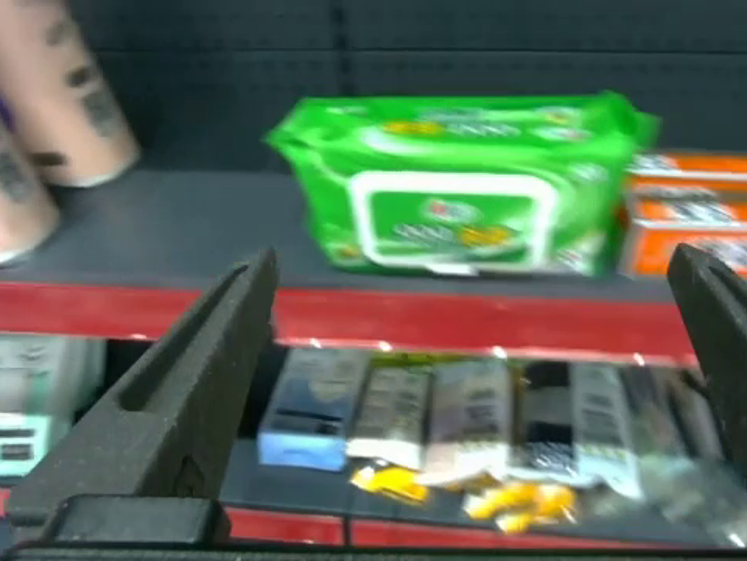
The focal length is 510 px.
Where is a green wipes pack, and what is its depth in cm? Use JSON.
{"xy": [461, 186], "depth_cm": 30.4}
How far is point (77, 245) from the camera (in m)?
0.40
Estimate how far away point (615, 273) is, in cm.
36.1
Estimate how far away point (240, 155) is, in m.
0.49
